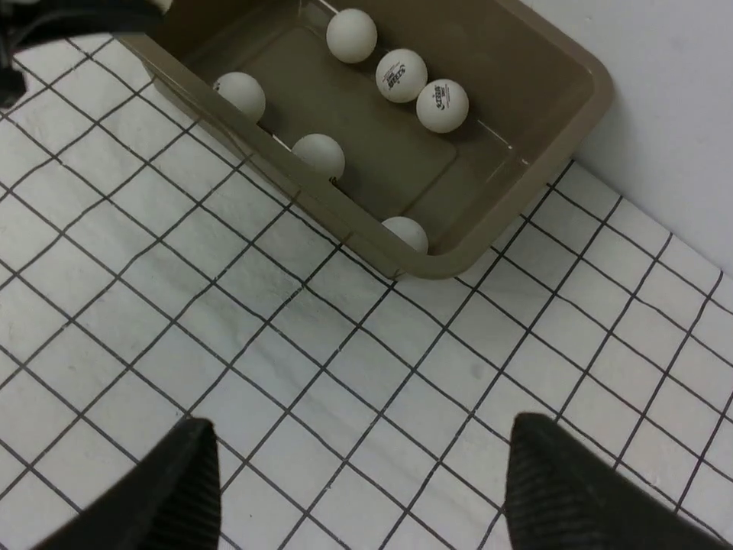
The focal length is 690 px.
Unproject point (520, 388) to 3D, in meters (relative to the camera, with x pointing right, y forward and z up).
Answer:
(0.108, 0.489, -0.080)

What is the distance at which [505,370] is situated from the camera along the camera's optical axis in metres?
0.493

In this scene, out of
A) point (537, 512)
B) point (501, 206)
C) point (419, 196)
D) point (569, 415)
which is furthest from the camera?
point (419, 196)

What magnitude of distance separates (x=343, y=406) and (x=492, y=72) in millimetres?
281

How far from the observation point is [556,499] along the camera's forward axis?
9.7cm

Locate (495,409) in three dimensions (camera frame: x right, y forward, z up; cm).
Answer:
(8.9, 47.9, -9.3)

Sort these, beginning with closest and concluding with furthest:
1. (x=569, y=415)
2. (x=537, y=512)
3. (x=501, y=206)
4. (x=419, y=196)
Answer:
(x=537, y=512)
(x=501, y=206)
(x=569, y=415)
(x=419, y=196)

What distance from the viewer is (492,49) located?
532mm

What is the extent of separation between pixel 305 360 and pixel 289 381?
18mm

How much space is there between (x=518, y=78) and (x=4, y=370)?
1.353 feet

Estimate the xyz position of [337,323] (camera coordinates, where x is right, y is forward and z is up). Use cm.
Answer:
(-2.0, 47.9, -3.4)

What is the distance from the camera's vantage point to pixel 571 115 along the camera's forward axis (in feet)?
1.635

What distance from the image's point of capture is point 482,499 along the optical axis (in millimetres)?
451

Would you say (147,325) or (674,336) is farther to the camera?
(674,336)

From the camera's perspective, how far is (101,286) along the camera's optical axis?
1.490 feet

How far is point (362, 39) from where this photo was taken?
1.803ft

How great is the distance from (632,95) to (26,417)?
46.4 cm

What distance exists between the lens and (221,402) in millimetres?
440

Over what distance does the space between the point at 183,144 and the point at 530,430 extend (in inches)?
17.74

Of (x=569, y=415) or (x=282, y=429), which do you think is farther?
(x=569, y=415)

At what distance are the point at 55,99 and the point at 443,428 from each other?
365mm

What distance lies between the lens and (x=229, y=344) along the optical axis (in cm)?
45.7

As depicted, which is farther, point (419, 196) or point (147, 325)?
point (419, 196)
